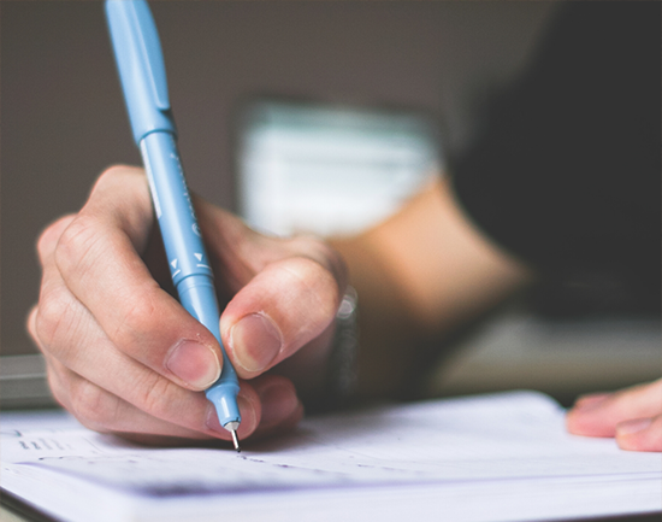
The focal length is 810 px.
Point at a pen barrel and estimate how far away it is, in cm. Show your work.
Location: (188, 256)
Endpoints: (152, 133), (234, 420)
Size in pixels = √((234 - 152)² + (420 - 133)²) = 298 px
Physical size ≈ 8.3 cm
Depth = focal length · physical size / size in pixels = 810 · 8.3 / 298 = 22.6 cm
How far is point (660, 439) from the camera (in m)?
0.228
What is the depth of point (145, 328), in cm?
20.5
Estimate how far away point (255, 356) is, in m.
0.213
